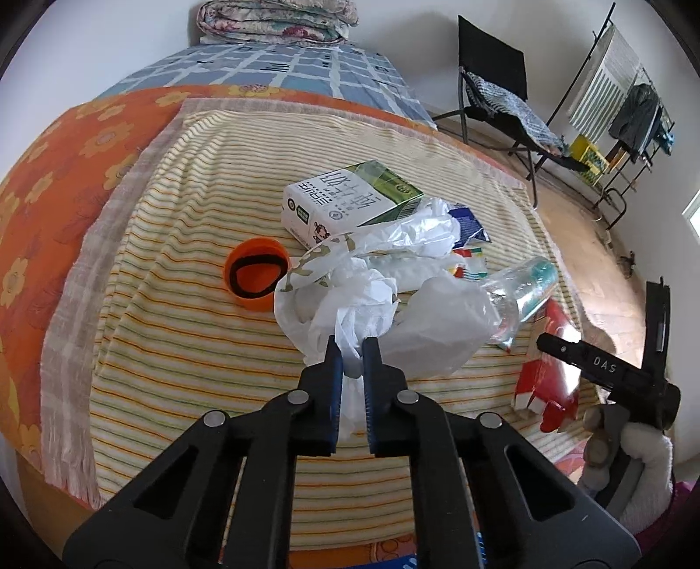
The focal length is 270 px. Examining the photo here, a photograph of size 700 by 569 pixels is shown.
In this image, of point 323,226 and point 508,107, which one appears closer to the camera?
point 323,226

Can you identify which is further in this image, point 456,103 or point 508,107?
point 456,103

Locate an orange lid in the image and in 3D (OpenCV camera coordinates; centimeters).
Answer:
(256, 274), at (-6.5, -0.1, 17.7)

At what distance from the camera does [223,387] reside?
14.2 cm

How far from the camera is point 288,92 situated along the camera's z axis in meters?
0.416

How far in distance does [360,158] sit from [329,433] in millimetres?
307

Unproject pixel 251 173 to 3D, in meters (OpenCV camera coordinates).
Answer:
(-0.100, -0.103, 0.244)

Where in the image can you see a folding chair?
(493,60)

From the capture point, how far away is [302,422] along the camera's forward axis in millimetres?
69

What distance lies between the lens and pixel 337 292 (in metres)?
0.122

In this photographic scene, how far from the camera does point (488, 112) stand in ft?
2.686

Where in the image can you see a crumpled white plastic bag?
(350,307)

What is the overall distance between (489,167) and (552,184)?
1806 millimetres

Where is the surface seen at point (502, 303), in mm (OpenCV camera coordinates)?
(110, 20, 172)

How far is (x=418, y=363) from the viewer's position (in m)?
0.148

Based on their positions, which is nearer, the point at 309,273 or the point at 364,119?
the point at 309,273

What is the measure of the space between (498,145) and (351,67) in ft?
4.322

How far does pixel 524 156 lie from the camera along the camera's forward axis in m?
1.536

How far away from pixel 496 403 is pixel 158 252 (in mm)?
301

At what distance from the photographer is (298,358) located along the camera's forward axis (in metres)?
0.166

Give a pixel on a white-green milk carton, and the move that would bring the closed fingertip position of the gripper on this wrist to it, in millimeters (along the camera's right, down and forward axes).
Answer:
[346, 201], offset (-3, -88, 59)

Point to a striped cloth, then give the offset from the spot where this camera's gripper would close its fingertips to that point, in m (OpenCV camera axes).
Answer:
(184, 333), offset (-0.109, 0.003, 0.019)
